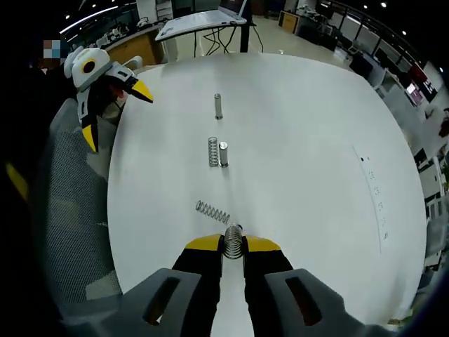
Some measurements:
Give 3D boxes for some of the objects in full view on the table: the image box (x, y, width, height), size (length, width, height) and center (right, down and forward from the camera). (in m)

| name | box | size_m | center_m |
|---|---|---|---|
| silver metal pin | [219, 142, 10, 25] | [0.011, 0.010, 0.058] | [-0.002, -0.018, 0.223] |
| silver metal pin | [214, 93, 9, 27] | [0.012, 0.010, 0.058] | [-0.012, -0.113, 0.264] |

